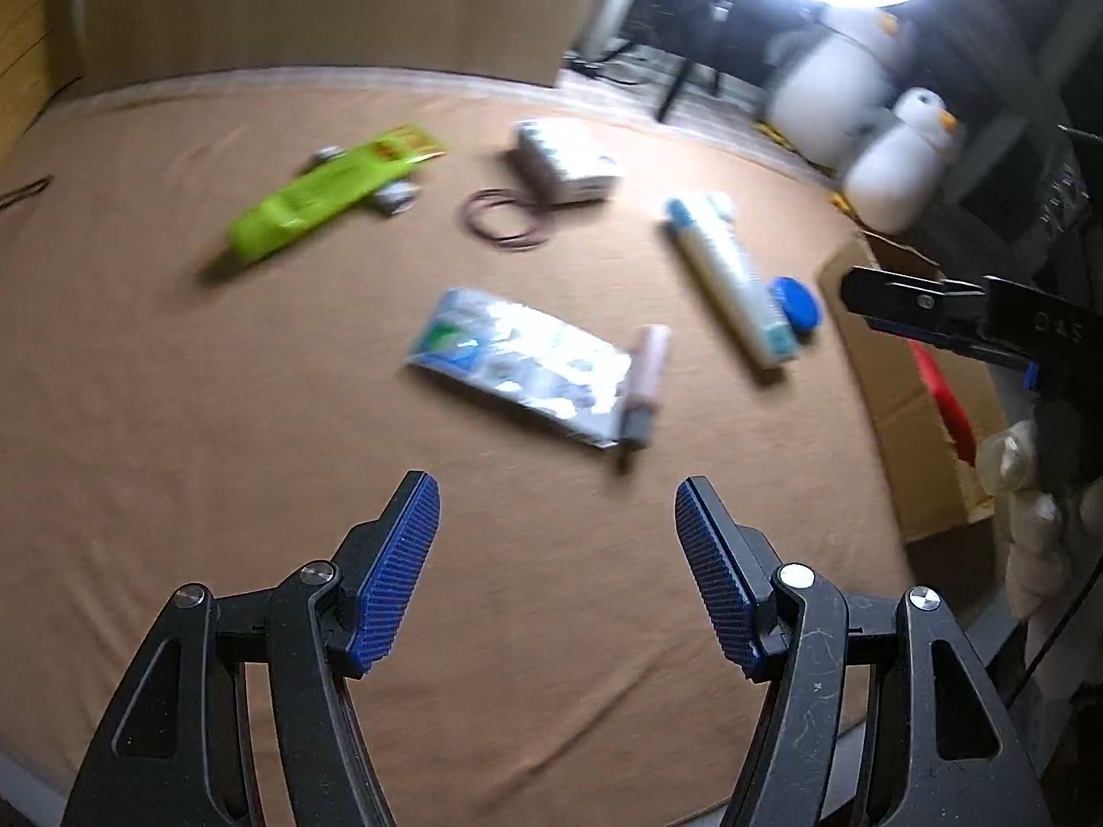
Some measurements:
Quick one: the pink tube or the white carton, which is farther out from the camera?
The white carton.
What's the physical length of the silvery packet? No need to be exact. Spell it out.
Eleven centimetres.
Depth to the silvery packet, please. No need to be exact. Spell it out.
Twenty-four centimetres.
